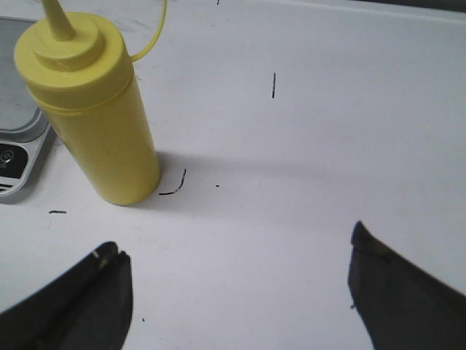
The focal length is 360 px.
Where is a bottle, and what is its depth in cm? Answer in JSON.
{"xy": [73, 60], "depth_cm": 19.5}
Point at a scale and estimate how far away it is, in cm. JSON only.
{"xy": [25, 127], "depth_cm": 33.1}
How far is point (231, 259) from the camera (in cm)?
31.6
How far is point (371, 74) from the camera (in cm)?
43.1
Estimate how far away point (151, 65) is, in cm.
42.2
